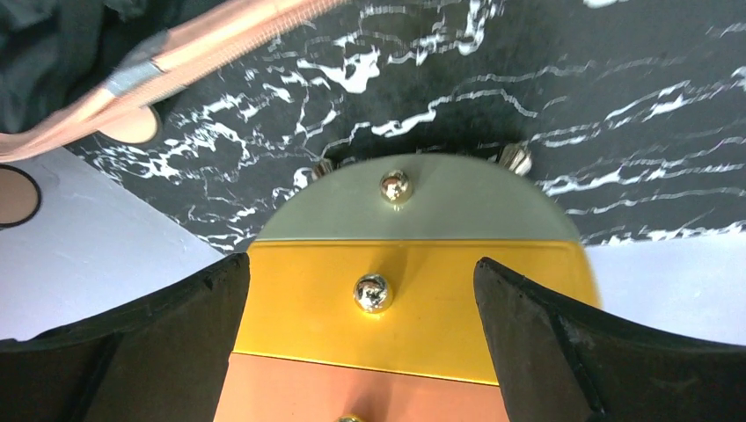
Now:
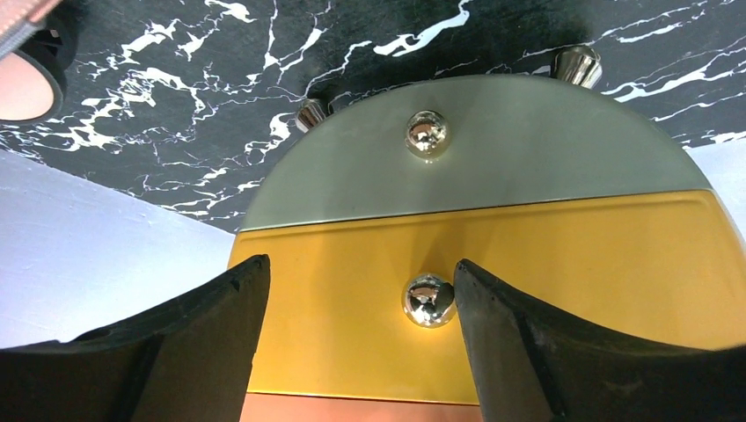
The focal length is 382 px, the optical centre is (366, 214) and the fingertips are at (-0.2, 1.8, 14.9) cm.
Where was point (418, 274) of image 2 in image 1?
[367, 274]
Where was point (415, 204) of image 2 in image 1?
[379, 233]
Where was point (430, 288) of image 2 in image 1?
[373, 283]
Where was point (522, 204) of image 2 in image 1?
[452, 239]
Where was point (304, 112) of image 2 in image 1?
[317, 166]
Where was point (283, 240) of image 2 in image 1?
[280, 249]
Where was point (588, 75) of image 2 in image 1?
[520, 164]
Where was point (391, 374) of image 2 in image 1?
[336, 345]
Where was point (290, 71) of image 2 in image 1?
[313, 138]
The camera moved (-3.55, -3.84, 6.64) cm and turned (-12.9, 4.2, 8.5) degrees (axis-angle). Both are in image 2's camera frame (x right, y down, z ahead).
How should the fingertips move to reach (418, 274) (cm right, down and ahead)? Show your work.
In image 1: (367, 274)
Lens distortion: small
Without the rotation = (367, 274) rotated by (12.9, -4.2, -8.5) degrees = (342, 189)
Disparity in y = 189 - 274 = -85 px
Pixels from centre = 189 - 214 = -25 px
Depth = (focal length × move down - pixels from centre × move ahead) / disparity = (382 × (-3.84) - (-25) × 6.64) / (-85) = (-1466.88 - (-166)) / (-85) = -1300.88 / (-85) = 15.3 cm
Right of the camera = (x - centre x) × depth / focal length = (418 - 366) × 15.3 / 382 = 2.1 cm
Down from the camera = (y - centre y) × depth / focal length = (274 - 214) × 15.3 / 382 = 2.4 cm
Offset = (right, down, depth) - fingertips = (2.1, 2.4, 15.3) - (-0.2, 1.8, 14.9) = (2.3, 0.6, 0.4) cm
Between the fingers? maybe
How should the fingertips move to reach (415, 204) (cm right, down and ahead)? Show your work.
In image 1: (379, 233)
Lens distortion: small
Without the rotation = (379, 233) rotated by (12.9, -4.2, -8.5) degrees = (347, 146)
Disparity in x = 347 - 415 = -68 px
Pixels from centre = 347 - 366 = -19 px
Depth = (focal length × move right - pixels from centre × move ahead) / disparity = (382 × (-3.55) - (-19) × 6.64) / (-68) = (-1356.1 - (-126.16)) / (-68) = -1229.94 / (-68) = 18.1 cm
Right of the camera = (x - centre x) × depth / focal length = (415 - 366) × 18.1 / 382 = 2.3 cm
Down from the camera = (y - centre y) × depth / focal length = (204 - 214) × 18.1 / 382 = -0.5 cm
Offset = (right, down, depth) - fingertips = (2.3, -0.5, 18.1) - (-0.2, 1.8, 14.9) = (2.5, -2.3, 3.2) cm
Between the fingers? no
